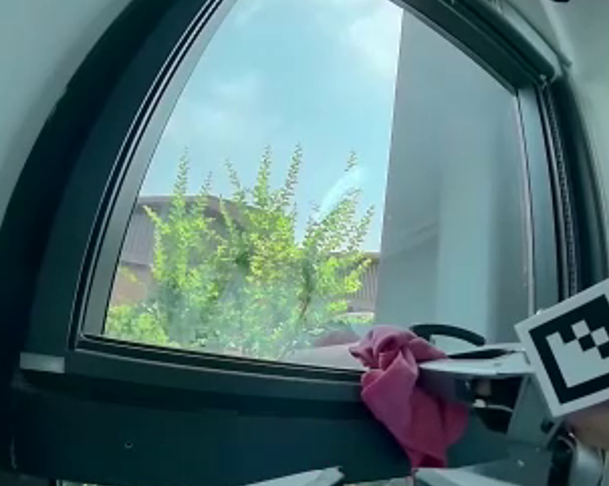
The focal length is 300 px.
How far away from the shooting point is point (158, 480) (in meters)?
0.169

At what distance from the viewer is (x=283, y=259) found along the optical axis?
1.164 feet

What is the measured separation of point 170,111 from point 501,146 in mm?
648

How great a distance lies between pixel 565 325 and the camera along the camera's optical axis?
12.7 centimetres

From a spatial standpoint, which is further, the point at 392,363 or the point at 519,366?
the point at 392,363

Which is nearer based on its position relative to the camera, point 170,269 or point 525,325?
point 525,325

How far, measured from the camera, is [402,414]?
21.3 centimetres

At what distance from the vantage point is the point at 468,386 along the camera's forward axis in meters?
0.187

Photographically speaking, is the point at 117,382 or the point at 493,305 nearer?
the point at 117,382

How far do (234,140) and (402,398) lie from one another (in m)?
0.330

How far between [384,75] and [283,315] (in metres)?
0.436

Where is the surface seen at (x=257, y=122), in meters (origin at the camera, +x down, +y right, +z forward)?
(-0.149, -0.060, 0.386)

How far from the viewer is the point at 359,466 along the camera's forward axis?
21.4 cm

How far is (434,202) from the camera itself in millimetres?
483

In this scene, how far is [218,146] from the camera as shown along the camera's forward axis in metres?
0.359

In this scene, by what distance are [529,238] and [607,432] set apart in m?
0.519

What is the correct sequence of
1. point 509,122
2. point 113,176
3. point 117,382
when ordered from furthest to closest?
point 509,122, point 113,176, point 117,382

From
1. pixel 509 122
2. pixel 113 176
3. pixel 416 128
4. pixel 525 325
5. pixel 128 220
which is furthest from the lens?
pixel 509 122

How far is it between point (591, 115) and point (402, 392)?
78.6 cm

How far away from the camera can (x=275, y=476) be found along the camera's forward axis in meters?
0.193

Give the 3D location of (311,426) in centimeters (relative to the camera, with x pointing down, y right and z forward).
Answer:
(14.4, 0.1, 21.4)

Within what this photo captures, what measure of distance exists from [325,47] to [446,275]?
0.412m

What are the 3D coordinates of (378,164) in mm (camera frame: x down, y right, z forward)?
(-119, 105, 450)
